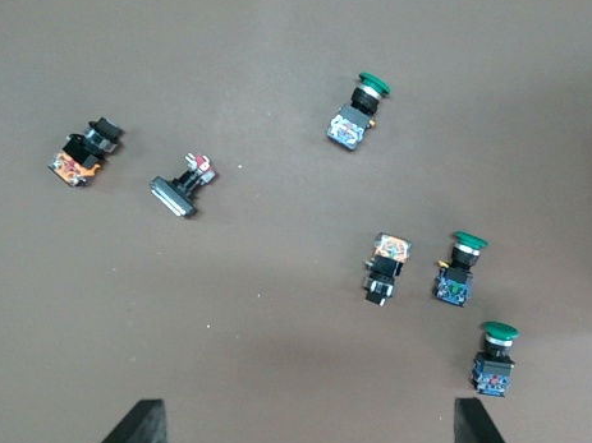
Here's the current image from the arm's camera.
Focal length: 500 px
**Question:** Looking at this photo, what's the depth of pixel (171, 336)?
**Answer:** 56.7 cm

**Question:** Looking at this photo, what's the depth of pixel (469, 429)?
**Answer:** 12.5 cm

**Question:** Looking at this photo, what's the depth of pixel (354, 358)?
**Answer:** 55.4 cm

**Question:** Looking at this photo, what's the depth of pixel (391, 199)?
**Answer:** 54.2 cm

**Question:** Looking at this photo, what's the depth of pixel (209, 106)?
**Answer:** 55.0 cm

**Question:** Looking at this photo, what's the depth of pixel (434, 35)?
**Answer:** 53.0 cm

